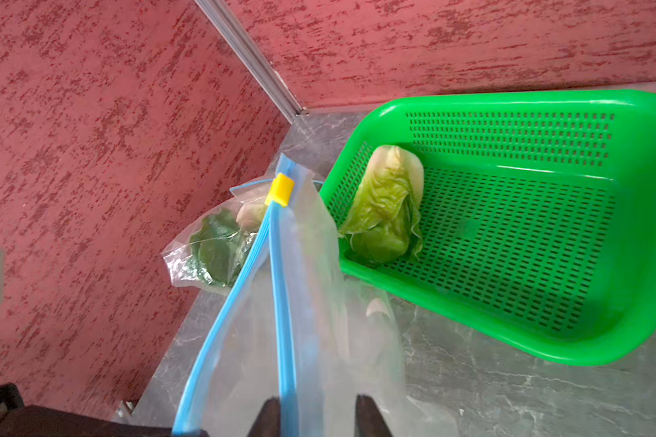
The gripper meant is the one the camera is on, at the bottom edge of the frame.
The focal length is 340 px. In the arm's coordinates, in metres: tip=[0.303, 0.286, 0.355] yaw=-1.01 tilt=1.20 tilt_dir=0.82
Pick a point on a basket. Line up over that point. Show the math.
Basket: pixel (616, 107)
Where the gripper would land: (314, 420)
Offset right in the picture ≈ 0.205 m
Offset up in the picture ≈ 0.280 m
Picture right, in the arm's axes = (cos(yaw), sin(yaw)) = (cos(-1.01), sin(-1.01)) = (0.532, -0.847)
Picture up, in the arm's axes = (-sin(yaw), cos(yaw)) = (0.847, 0.532)
Move = offset right * picture right + offset up * picture up = 0.205 * (0.532, -0.847) + 0.280 * (0.847, 0.532) = (0.346, -0.025) m
Goal = tip + move = (0.303, 0.286) + (0.346, -0.025) = (0.649, 0.261) m
Length of the move = sqrt(0.346^2 + (-0.025)^2) = 0.347 m
Lined up before the move (within 0.02 m)? 0.347 >= 0.02, so no
